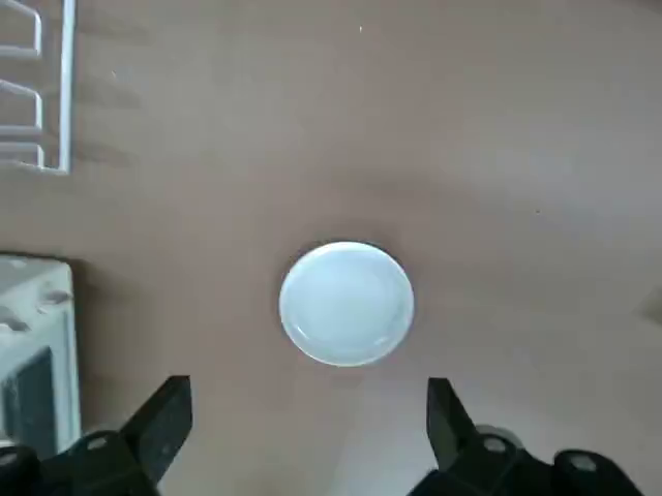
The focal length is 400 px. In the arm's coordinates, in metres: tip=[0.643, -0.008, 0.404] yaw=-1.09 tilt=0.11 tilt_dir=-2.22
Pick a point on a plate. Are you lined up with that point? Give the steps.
Plate: pixel (345, 304)
Where the gripper would land: (317, 224)
Error right in the image ≈ 0.038 m
Error up in the image ≈ -0.113 m
Image right, in the arm's axes = (cos(yaw), sin(yaw)) = (cos(-1.09), sin(-1.09)) = (0.462, -0.887)
Image up, in the arm's axes = (-sin(yaw), cos(yaw)) = (0.887, 0.462)
Move = error right × image right + error up × image up = 0.038 × (0.462, -0.887) + (-0.113) × (0.887, 0.462) = (-0.083, -0.086) m
New position = tip + move = (0.643, -0.008) + (-0.083, -0.086) = (0.560, -0.094) m
Distance to move = √((-0.083)² + (-0.086)²) = 0.120 m
Lined up (within 0.02 m)? 0.120 ≥ 0.02, so no
